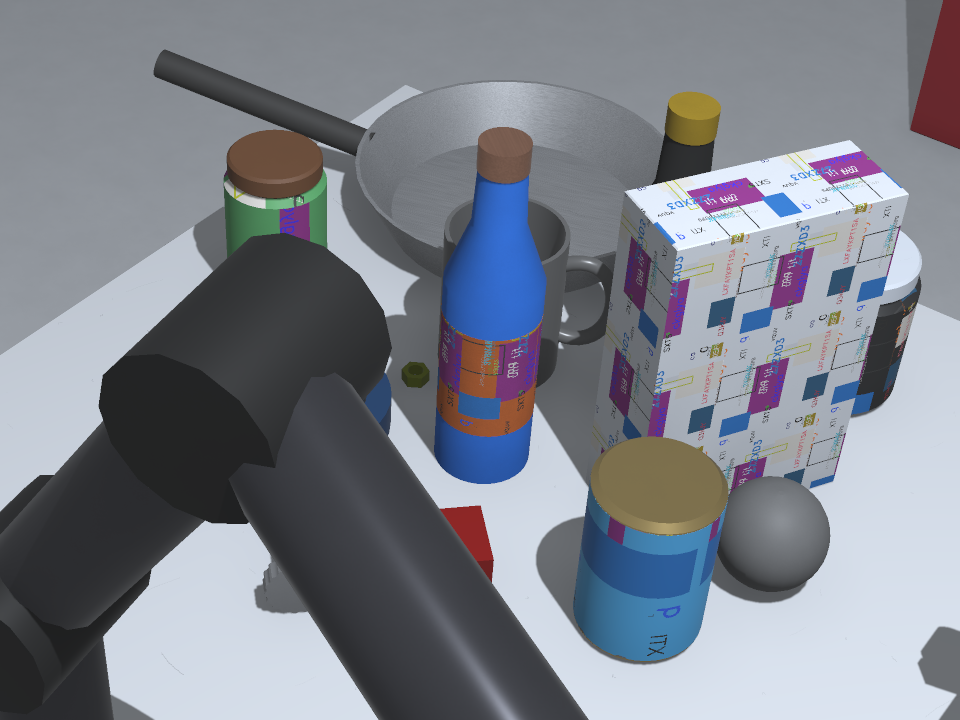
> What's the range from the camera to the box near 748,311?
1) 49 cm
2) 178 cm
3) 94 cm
3
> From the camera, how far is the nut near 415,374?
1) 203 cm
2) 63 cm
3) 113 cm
3
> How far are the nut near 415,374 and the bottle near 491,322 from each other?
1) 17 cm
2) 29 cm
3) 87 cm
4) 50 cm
1
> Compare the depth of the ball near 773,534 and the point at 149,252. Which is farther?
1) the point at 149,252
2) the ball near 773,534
1
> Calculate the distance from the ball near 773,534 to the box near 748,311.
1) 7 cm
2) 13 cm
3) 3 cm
2
